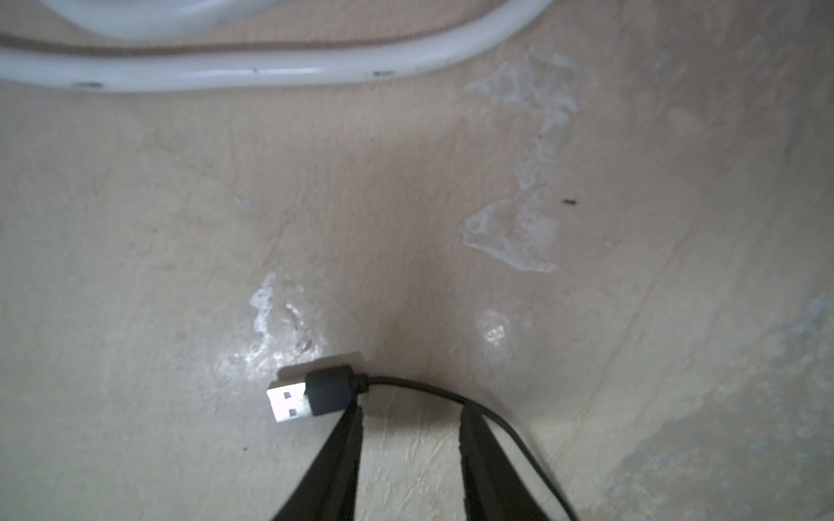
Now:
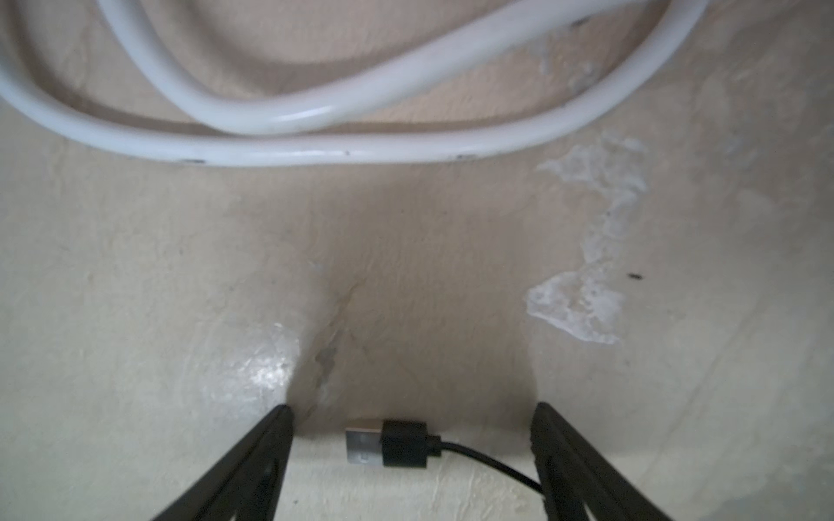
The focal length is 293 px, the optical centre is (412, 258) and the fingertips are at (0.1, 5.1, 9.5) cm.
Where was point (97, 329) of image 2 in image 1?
[17, 280]
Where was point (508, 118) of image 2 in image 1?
[430, 32]
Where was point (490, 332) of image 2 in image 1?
[428, 265]
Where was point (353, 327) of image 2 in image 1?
[287, 266]
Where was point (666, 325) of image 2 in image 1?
[603, 251]
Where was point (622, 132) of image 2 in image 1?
[549, 48]
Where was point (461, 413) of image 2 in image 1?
[405, 350]
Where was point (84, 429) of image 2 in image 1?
[15, 387]
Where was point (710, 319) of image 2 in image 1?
[645, 243]
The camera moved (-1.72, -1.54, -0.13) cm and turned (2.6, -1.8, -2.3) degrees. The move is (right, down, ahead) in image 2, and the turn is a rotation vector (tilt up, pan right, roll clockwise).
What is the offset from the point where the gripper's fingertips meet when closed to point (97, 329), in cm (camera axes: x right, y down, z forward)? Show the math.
In image 1: (17, 280)
Lens distortion: small
Without the rotation = (17, 280) rotated by (-2.6, 1.8, 2.3) degrees = (40, 277)
Disparity in x = 40 − 97 = -57 px
Pixels from centre = 40 − 412 = -372 px
Depth = (focal length × move right − pixels from centre × move ahead) ÷ disparity = (293 × (-1.72) − (-372) × (-0.13)) ÷ (-57) = (-503.96 − 48.36) ÷ (-57) = -552.32 ÷ (-57) = 9.7 cm
Right of the camera = (x − centre x) × depth ÷ focal length = (97 − 412) × 9.7 ÷ 293 = -10.4 cm
Down from the camera = (y − centre y) × depth ÷ focal length = (329 − 258) × 9.7 ÷ 293 = 2.4 cm
Offset = (right, down, depth) − fingertips = (-10.4, 2.4, 9.7) − (0.1, 5.1, 9.5) = (-10.5, -2.7, 0.2) cm
Would the fingertips close on that exact spot? no
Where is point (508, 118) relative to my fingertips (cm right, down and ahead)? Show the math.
In image 1: (430, 32)
Lens distortion: small
Without the rotation = (430, 32) rotated by (-2.6, 1.8, 2.3) degrees = (447, 53)
Disparity in y = 53 − 118 = -65 px
Pixels from centre = 53 − 258 = -205 px
Depth = (focal length × move down − pixels from centre × move ahead) ÷ disparity = (293 × (-1.54) − (-205) × (-0.13)) ÷ (-65) = (-451.22 − 26.65) ÷ (-65) = -477.87 ÷ (-65) = 7.4 cm
Right of the camera ≈ 2.4 cm
Down from the camera ≈ -3.3 cm
Offset = (right, down, depth) − fingertips = (2.4, -3.3, 7.4) − (0.1, 5.1, 9.5) = (2.3, -8.4, -2.1) cm
Would the fingertips close on that exact spot? no
